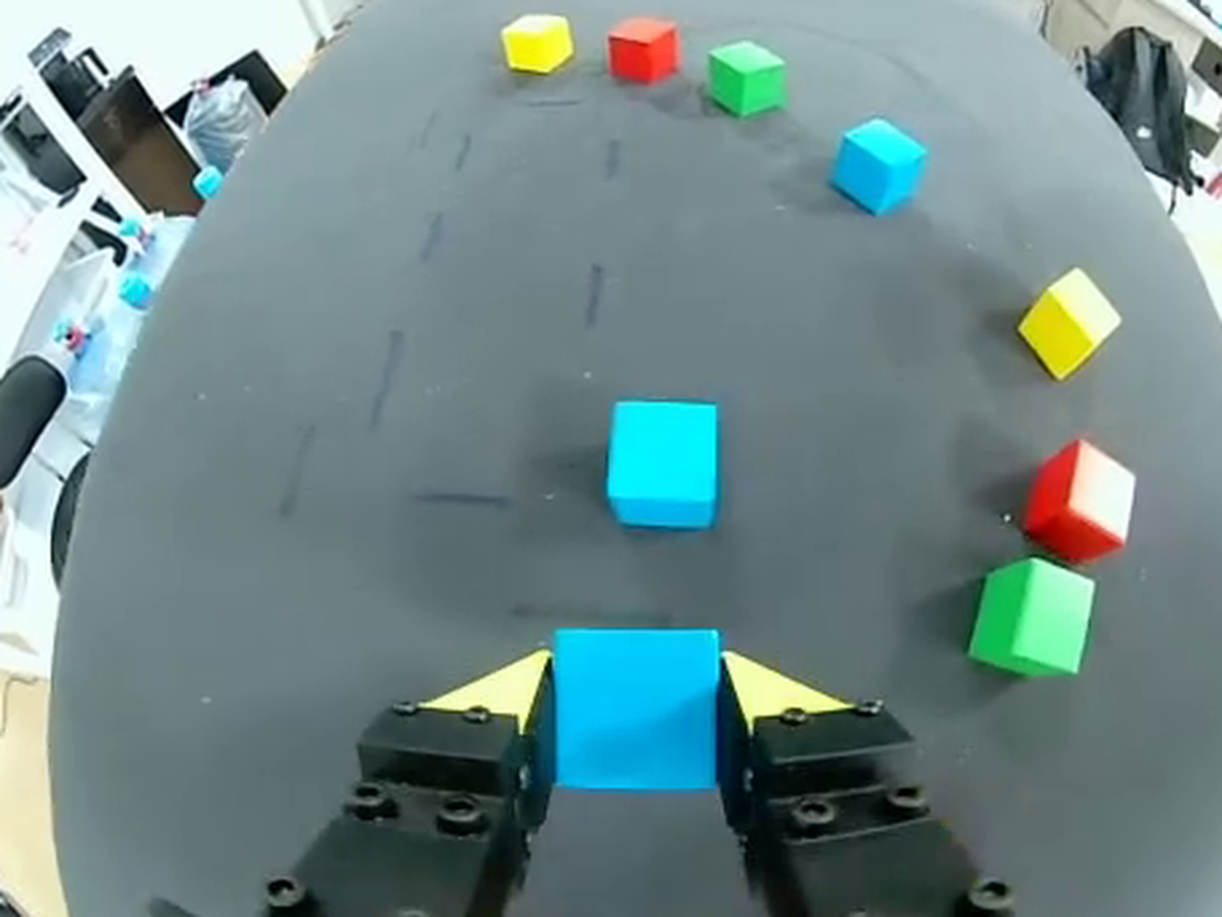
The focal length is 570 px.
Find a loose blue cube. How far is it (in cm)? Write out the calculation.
Position in the image: (663, 465)
Endpoints: (606, 465), (719, 465)
Size in pixels = 719 - 606 = 113 px
True size ≈ 3.2 cm
Depth = focal length × true size / size in pixels = 570 × 3.2 / 113 = 16.1 cm
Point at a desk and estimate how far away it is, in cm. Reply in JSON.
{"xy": [371, 355], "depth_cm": 22.0}
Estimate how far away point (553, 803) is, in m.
0.149
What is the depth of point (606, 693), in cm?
9.8
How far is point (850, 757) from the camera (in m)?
0.063
